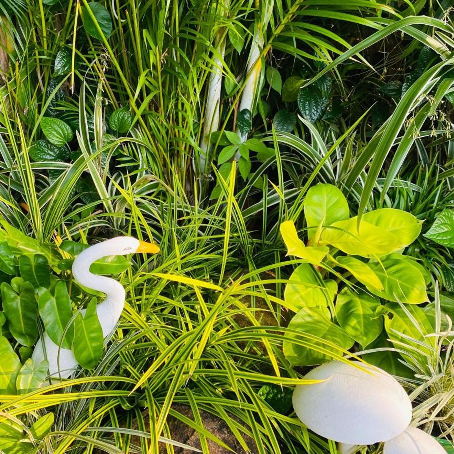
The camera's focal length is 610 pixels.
The camera's distance to the large philodendron leaf at pixel [372, 233] comes out to 1.57 m.
The z-distance from the camera to the white bird statue is 1.39 m.
Taking depth into account, the large philodendron leaf at pixel [372, 233] and the white bird statue at pixel [103, 309] are 0.71 m apart.
From where the picture was taken, pixel [306, 303] is about 1.54 m away.
The vector from pixel [93, 261] to pixel [306, 303] has a length of 0.55 m.
The distance between the lens and pixel [26, 311] is 1.39 m.
Relative to the camera, pixel [13, 387] sits at a depth of 1.35 m.
Measured in 3D, the distance from pixel [13, 387] to pixel [26, 311] is 0.17 m.
